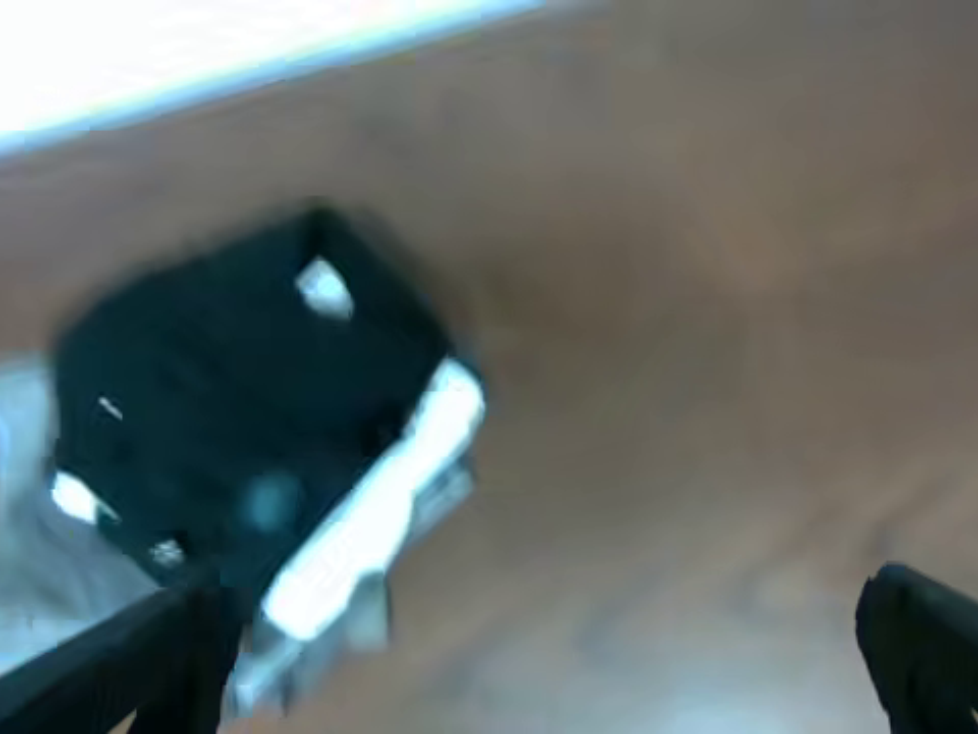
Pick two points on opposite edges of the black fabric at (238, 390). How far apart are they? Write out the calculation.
Actual size ≈ 18.7 cm
Opposite edges: (131, 283), (343, 495)
Size in pixels = √((343 − 131)² + (495 − 283)²) = 300 px
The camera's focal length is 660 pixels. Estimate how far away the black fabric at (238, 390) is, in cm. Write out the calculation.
Distance = focal length × actual size / size in pixels = 660 × 18.7 / 300 = 41.1 cm
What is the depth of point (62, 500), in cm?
43.8
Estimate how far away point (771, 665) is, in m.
0.436
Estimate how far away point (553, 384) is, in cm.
51.4
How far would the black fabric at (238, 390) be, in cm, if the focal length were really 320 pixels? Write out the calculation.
Distance = focal length × actual size / size in pixels = 320 × 18.7 / 300 = 19.9 cm
